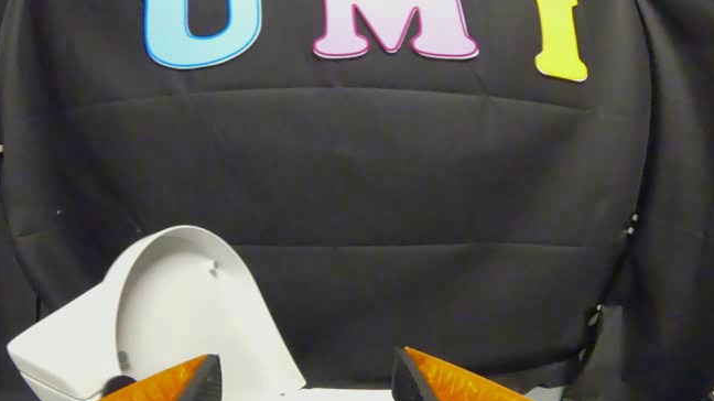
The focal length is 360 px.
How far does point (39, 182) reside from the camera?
0.73 m

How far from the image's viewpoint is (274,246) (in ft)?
2.67

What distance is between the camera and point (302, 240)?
81.0 cm

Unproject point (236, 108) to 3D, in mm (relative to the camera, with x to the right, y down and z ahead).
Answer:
(-251, -227, 701)

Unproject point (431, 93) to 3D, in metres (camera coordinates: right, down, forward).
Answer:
(0.163, -0.259, 0.711)

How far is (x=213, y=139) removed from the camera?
2.367ft

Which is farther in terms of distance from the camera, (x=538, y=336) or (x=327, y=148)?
(x=538, y=336)

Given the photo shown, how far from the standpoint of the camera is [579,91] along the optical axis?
0.71 m

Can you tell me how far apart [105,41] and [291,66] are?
1.595 feet

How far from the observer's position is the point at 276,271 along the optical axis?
0.83 m

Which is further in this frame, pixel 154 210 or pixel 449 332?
pixel 449 332

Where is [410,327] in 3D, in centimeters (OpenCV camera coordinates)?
(15.6, 39.5, 90.8)

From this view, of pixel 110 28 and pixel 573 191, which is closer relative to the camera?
pixel 110 28

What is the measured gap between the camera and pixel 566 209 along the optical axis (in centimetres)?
80.5

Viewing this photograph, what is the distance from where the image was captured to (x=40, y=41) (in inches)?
22.74

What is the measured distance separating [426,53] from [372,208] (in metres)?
0.41

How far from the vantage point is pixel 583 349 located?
1.01 meters

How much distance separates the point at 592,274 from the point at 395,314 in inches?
24.68

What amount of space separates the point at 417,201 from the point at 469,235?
17.0 centimetres

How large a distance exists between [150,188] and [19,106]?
1.902 ft

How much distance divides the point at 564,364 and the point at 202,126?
1538 millimetres
